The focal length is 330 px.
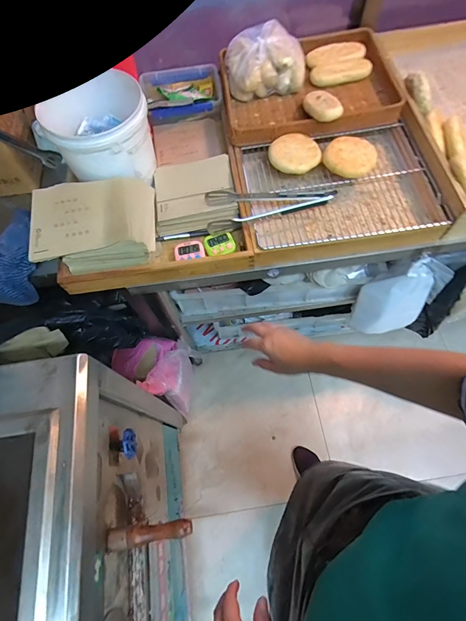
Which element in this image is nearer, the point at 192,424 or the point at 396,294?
the point at 396,294

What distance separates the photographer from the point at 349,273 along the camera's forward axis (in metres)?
0.934

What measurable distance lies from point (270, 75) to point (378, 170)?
35.8cm

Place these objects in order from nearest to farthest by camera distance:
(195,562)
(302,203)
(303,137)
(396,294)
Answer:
(302,203) → (303,137) → (396,294) → (195,562)

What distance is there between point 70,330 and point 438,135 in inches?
44.69

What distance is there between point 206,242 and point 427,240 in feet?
1.554

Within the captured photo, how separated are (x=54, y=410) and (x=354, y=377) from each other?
0.441 m

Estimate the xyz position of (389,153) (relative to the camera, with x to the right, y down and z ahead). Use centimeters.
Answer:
(38.2, -38.5, 81.0)

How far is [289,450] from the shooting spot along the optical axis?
131.1 centimetres

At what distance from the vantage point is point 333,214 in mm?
722

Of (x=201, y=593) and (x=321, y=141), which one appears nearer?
(x=321, y=141)

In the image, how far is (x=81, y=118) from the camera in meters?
0.748

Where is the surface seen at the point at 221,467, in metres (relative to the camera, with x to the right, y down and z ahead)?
(-0.047, 0.616, 1.300)

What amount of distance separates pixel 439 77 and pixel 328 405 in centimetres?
117.2

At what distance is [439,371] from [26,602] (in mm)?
566

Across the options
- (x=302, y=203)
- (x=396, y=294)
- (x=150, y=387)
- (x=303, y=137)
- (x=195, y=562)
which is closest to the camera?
(x=302, y=203)

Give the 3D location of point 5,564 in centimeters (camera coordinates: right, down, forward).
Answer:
(-29.6, 33.1, 43.1)

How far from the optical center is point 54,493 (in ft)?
1.459

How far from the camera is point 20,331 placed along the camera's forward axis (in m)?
1.001

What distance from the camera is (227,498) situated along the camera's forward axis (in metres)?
1.255

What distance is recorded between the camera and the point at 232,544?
1.200m

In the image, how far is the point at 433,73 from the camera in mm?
1004
